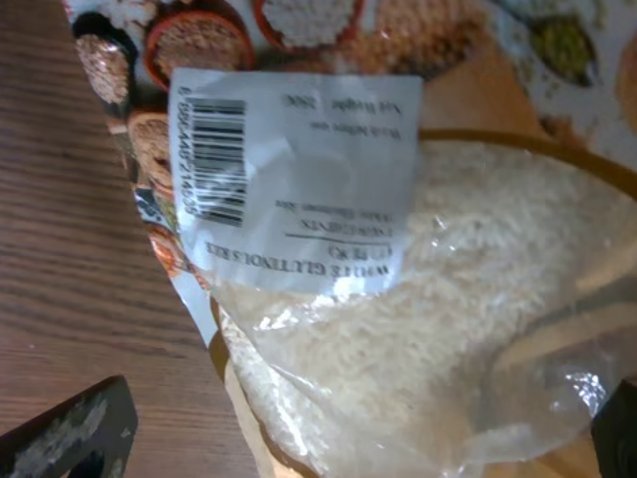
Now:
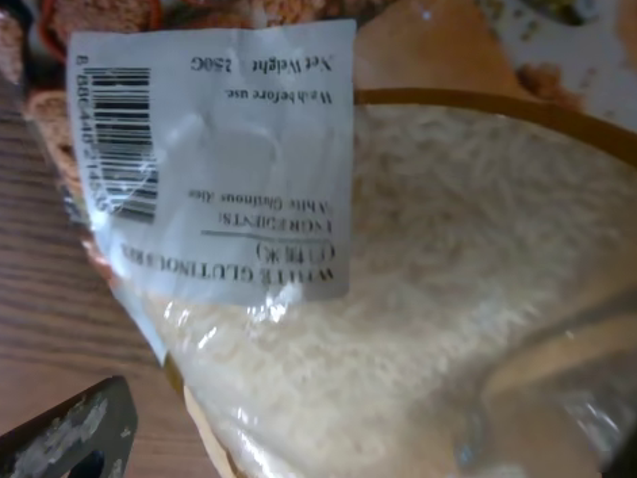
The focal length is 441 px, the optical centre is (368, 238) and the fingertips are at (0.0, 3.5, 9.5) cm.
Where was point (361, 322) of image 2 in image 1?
[402, 308]
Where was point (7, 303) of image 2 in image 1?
[76, 291]
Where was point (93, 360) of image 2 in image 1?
[146, 342]
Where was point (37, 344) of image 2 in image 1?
[98, 328]
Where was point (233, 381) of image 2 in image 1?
[288, 357]
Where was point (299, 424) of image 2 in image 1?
[339, 394]
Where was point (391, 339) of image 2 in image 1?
[424, 323]
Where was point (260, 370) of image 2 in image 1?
[312, 348]
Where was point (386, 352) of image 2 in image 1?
[418, 334]
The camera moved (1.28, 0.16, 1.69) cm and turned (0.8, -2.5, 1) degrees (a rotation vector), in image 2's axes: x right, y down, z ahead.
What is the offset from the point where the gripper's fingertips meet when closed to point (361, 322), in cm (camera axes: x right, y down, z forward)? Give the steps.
In image 1: (402, 308)
Lens distortion: small
Without the rotation = (402, 308) rotated by (-0.8, 2.5, -1) degrees = (423, 314)
Shift in x = 423 − 361 = 62 px
Pixels from centre = 423 − 368 = 55 px
Depth = (focal length × move right − pixels from centre × move ahead) ÷ shift = (441 × 1.28 − 55 × 1.69) ÷ 62 = (564.48 − 92.95) ÷ 62 = 471.53 ÷ 62 = 7.6 cm
Right of the camera = (x − centre x) × depth ÷ focal length = (361 − 368) × 7.6 ÷ 441 = -0.1 cm
Down from the camera = (y − centre y) × depth ÷ focal length = (322 − 238) × 7.6 ÷ 441 = 1.4 cm
From the fingertips = (right, down, depth) − fingertips = (-0.1, 1.4, 7.6) − (0.0, 3.5, 9.5) = (-0.1, -2.1, -1.9) cm
If I closed now, would that point be between the fingertips? no
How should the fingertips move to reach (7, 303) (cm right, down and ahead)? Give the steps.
In image 1: (76, 291)
Lens distortion: small
Without the rotation = (76, 291) rotated by (-0.8, 2.5, -1) degrees = (103, 301)
Shift in x = 103 − 7 = 96 px
Pixels from centre = 103 − 368 = -265 px
Depth = (focal length × move right − pixels from centre × move ahead) ÷ shift = (441 × 1.28 − (-265) × 1.69) ÷ 96 = (564.48 − (-447.85)) ÷ 96 = 1012.33 ÷ 96 = 10.5 cm
Right of the camera = (x − centre x) × depth ÷ focal length = (7 − 368) × 10.5 ÷ 441 = -8.6 cm
Down from the camera = (y − centre y) × depth ÷ focal length = (303 − 238) × 10.5 ÷ 441 = 1.5 cm
From the fingertips = (right, down, depth) − fingertips = (-8.6, 1.5, 10.5) − (0.0, 3.5, 9.5) = (-8.6, -2.0, 1.0) cm
If I closed now, would that point be between the fingertips? no
